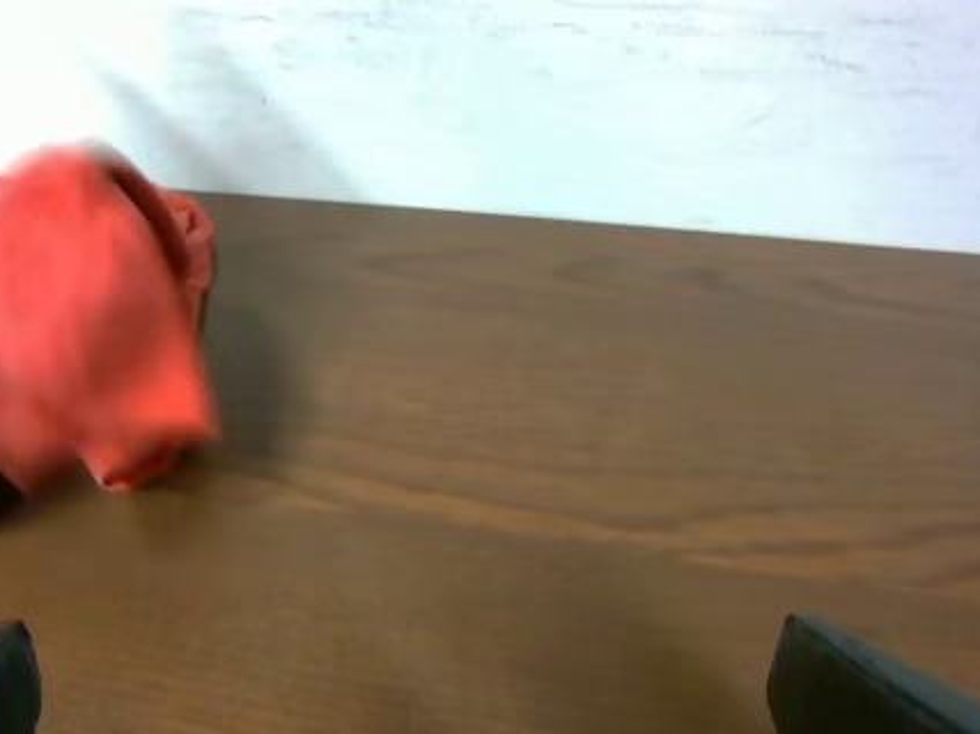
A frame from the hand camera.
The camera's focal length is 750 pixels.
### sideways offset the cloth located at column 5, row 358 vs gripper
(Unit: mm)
156 to the left

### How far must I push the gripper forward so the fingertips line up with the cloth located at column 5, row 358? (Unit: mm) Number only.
201

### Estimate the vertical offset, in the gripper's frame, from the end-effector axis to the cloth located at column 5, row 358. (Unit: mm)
32 down

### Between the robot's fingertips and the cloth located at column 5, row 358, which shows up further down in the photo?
the robot's fingertips

